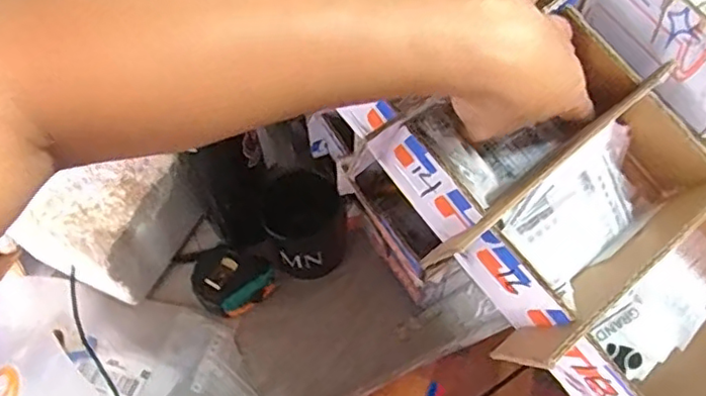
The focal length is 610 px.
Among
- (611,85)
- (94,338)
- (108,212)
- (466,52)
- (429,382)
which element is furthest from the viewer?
(429,382)

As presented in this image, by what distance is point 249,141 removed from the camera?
55.5 cm

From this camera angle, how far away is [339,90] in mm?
278

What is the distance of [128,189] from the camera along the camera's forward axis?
1.983 ft

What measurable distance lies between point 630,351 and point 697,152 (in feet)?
0.449

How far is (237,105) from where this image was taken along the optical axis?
264 mm

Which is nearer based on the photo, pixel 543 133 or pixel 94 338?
pixel 543 133

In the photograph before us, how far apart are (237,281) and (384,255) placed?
15.8 centimetres

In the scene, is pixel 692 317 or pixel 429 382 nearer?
pixel 692 317

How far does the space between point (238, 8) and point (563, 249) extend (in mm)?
269

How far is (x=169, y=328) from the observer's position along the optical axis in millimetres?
654

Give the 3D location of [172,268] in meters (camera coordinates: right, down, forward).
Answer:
(-0.206, 0.080, 0.692)

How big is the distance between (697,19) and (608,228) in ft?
0.484

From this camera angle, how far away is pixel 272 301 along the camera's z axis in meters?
0.665

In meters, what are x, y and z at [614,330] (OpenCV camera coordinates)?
(0.174, 0.089, 0.404)

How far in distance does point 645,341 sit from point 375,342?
0.293m

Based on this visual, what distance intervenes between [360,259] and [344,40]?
0.435m

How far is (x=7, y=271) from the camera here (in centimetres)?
66.2

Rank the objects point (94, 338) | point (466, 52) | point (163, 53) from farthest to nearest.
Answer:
point (94, 338) → point (466, 52) → point (163, 53)

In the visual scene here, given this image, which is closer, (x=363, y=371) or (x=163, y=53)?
(x=163, y=53)

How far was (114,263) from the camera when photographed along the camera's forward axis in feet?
1.911

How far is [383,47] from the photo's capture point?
274mm

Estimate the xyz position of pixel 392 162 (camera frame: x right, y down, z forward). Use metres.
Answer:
(0.027, -0.024, 0.411)
